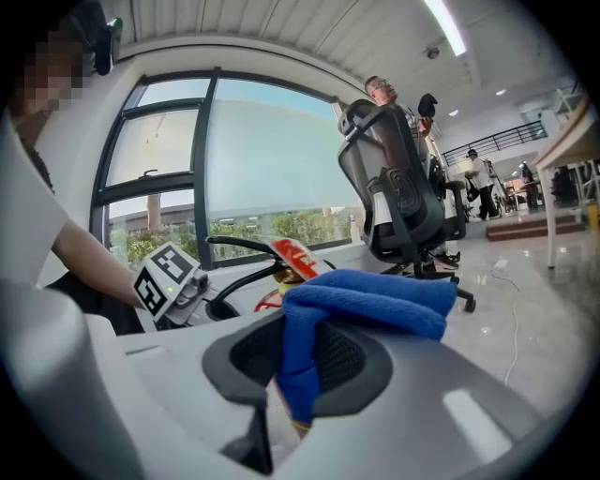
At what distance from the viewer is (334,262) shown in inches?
35.37

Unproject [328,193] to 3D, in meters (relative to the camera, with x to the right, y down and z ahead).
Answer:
(0.285, -0.480, 1.393)

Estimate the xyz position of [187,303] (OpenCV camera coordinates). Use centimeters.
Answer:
(-15.1, 8.4, 15.1)

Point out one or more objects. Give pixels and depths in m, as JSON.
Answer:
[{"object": "blue cloth", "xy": [375, 295], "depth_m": 0.076}]

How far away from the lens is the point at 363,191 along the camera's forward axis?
78.5 centimetres

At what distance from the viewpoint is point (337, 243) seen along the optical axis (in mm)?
1313

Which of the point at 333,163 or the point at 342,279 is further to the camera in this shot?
the point at 333,163

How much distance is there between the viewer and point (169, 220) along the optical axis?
0.782m

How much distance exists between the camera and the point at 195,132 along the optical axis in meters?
0.812

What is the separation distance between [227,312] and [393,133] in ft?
2.713

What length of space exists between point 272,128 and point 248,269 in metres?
1.305

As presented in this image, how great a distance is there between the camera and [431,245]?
0.476 m

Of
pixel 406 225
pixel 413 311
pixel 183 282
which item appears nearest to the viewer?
pixel 413 311

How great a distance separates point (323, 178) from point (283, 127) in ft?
2.223

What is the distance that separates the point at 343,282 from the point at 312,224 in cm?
122.7

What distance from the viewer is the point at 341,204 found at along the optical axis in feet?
4.799

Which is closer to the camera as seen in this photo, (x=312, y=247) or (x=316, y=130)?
(x=312, y=247)

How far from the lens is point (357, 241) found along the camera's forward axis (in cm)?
134.0
